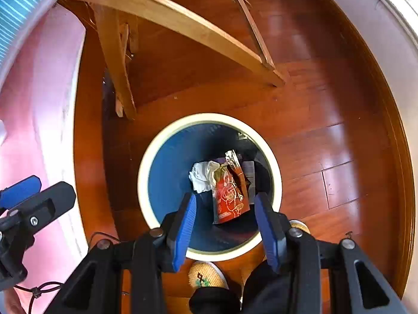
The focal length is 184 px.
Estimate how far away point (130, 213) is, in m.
0.544
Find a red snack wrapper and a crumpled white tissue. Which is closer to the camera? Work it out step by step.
Red snack wrapper: pixel (229, 198), depth ≈ 41.6 cm
Crumpled white tissue: pixel (201, 177), depth ≈ 47.3 cm
Comparison: 41.6 < 47.3
Closer to the camera: red snack wrapper
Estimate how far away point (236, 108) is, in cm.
53.7
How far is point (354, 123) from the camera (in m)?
0.476
